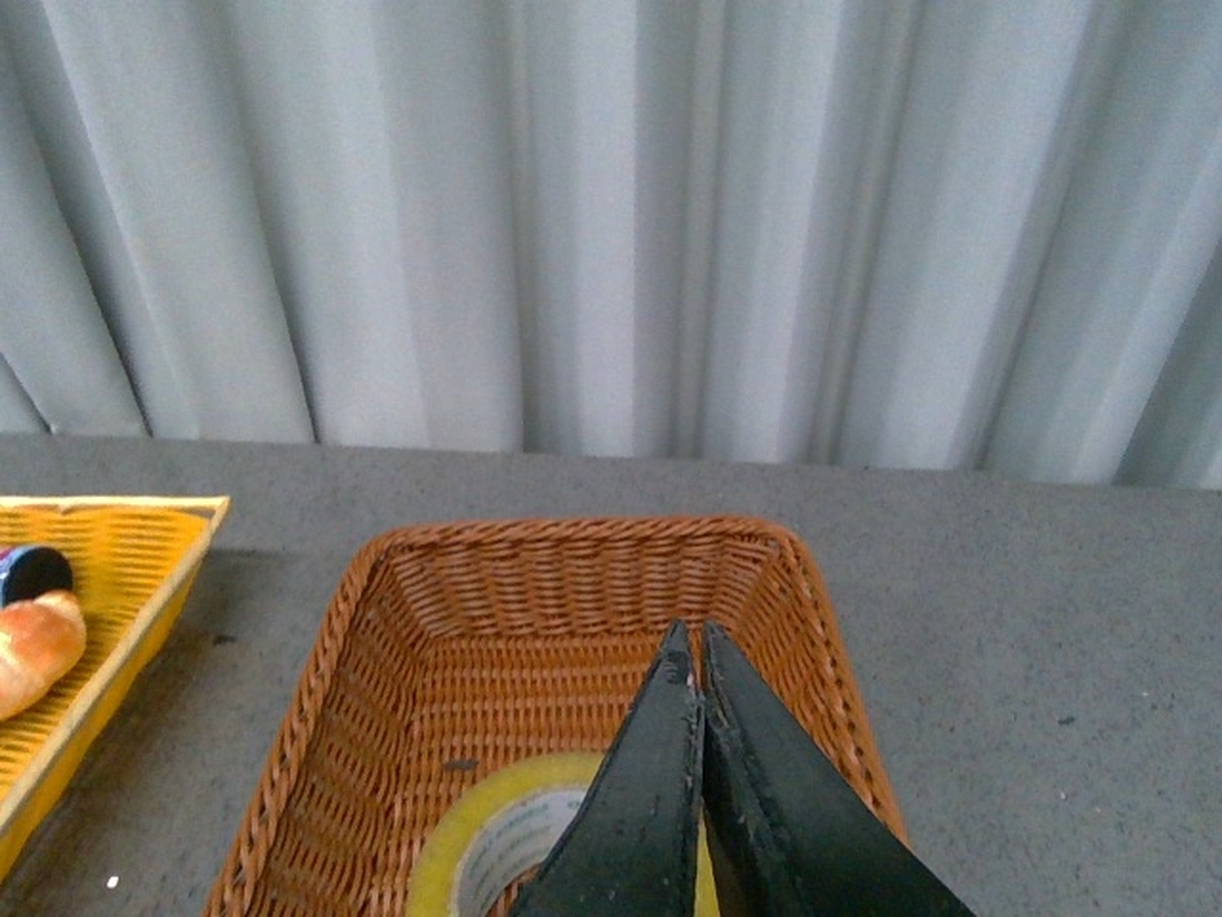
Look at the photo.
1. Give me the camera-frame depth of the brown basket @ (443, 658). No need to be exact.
approx. 0.41 metres
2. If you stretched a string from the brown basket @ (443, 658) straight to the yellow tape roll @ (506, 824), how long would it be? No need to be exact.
approx. 0.14 metres
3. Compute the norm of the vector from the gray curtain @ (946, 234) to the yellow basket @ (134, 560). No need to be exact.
approx. 0.56 metres
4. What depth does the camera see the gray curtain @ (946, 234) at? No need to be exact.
approx. 0.52 metres
